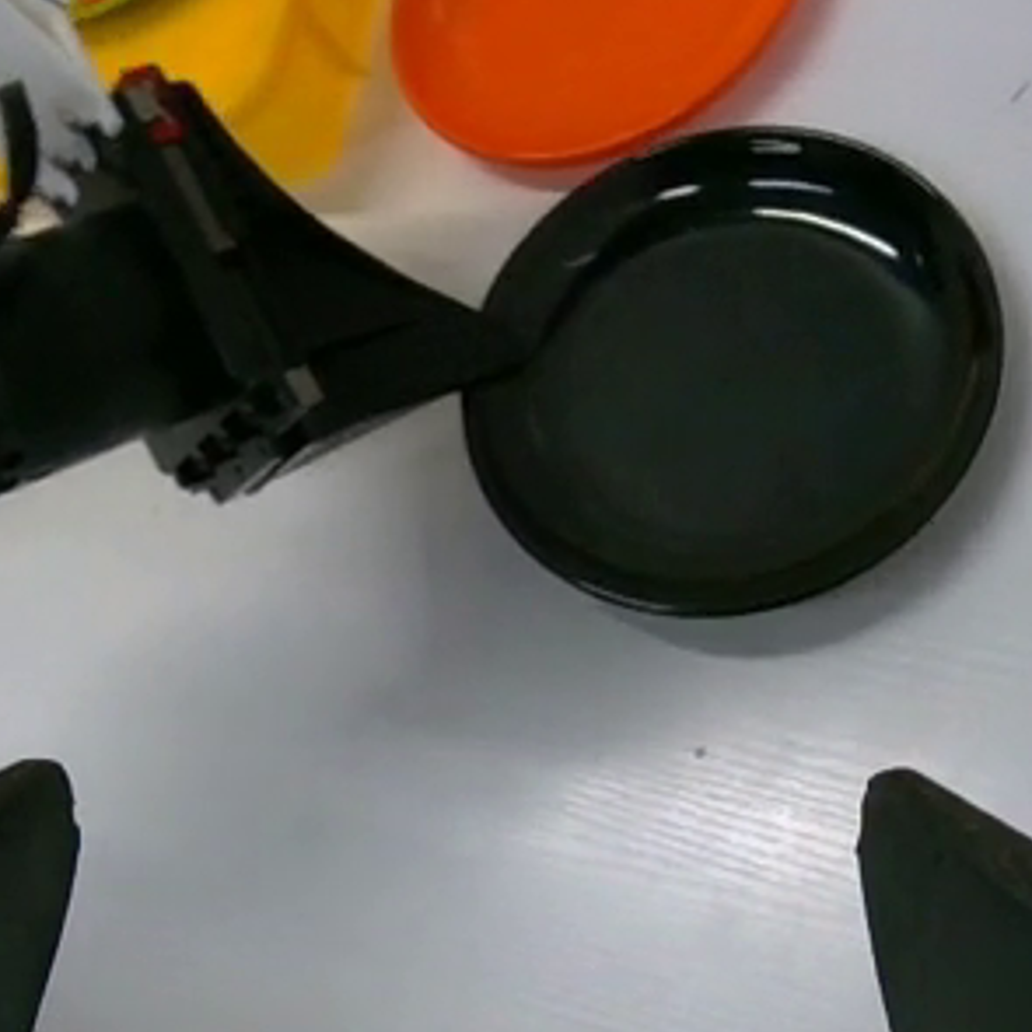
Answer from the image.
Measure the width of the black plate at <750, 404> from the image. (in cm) 13.8 centimetres
